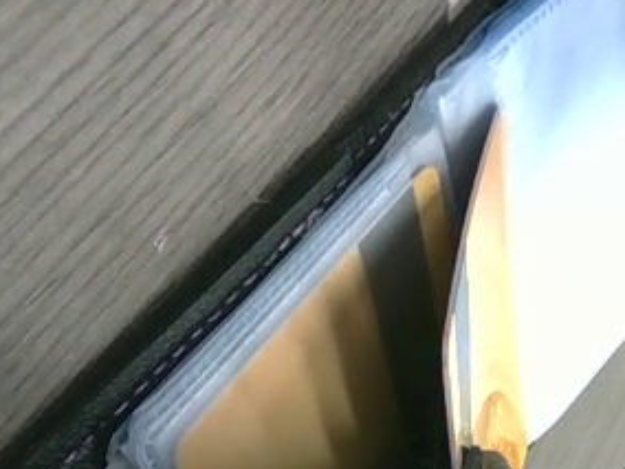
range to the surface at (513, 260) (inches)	6.4
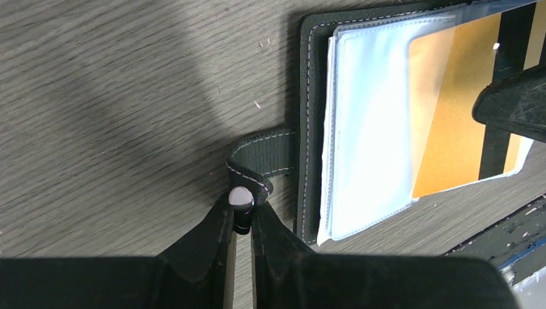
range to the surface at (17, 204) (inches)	4.4
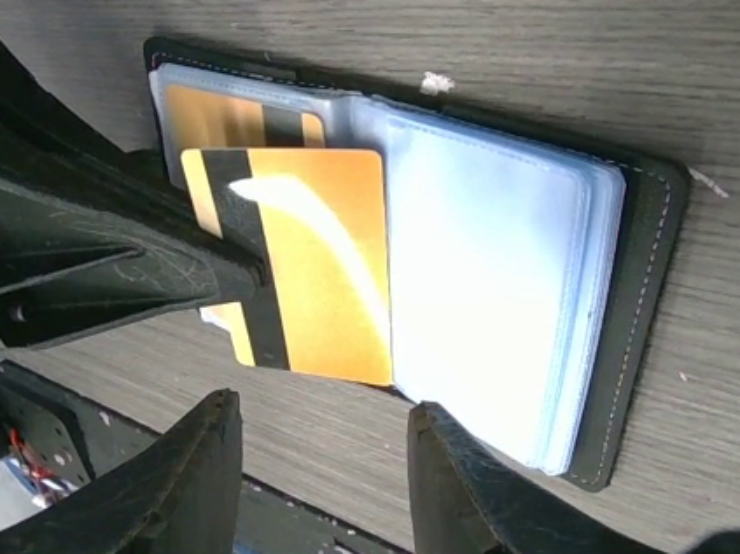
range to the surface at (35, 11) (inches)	10.2
